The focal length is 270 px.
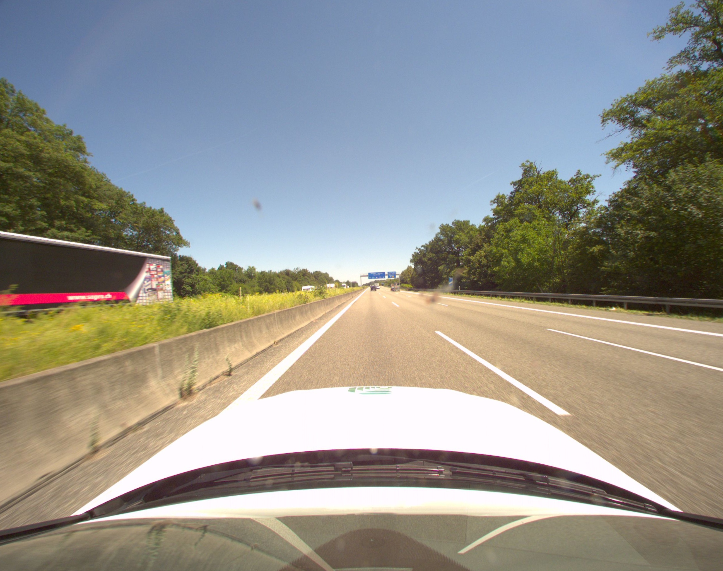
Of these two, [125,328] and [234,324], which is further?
[234,324]

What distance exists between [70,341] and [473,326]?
9.96 m

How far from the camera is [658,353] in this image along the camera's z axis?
571 cm

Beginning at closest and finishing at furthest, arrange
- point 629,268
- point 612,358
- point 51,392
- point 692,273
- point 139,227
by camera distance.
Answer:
point 51,392 → point 612,358 → point 692,273 → point 629,268 → point 139,227

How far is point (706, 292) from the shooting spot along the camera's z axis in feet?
47.1

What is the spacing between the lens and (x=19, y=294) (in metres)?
9.39

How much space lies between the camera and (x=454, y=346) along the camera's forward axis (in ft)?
21.9

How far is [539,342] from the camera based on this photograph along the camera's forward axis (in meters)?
6.96

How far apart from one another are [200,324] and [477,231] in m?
62.2

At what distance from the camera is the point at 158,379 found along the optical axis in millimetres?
3540

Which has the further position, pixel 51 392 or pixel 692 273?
pixel 692 273

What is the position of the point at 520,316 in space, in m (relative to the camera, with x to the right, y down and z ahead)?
(7.30, 1.51, 12.84)

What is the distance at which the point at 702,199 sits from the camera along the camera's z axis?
542 inches

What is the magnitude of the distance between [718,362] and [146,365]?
9.38m

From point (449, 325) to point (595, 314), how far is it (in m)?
8.14

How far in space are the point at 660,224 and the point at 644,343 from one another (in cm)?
1348

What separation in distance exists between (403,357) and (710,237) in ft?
63.3

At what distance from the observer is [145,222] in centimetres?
4895

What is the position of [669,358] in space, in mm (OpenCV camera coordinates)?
(5923, 1447, 5281)

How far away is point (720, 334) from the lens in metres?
7.85

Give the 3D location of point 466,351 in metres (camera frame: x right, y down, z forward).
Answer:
(2.30, 1.53, 6.19)

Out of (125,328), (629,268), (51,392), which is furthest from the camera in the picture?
(629,268)

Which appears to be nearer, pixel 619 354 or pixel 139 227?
pixel 619 354
